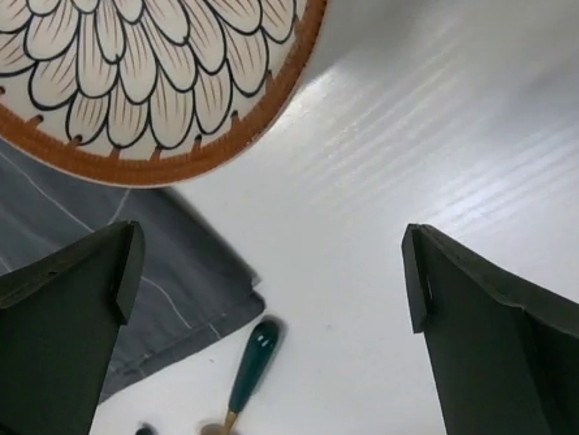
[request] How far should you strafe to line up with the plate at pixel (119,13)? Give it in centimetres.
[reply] Left: 6 centimetres.
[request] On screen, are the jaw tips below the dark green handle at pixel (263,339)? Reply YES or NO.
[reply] NO.
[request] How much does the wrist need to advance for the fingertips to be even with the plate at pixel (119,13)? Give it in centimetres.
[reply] Roughly 9 centimetres.
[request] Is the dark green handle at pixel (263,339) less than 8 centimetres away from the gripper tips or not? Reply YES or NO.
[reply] NO.
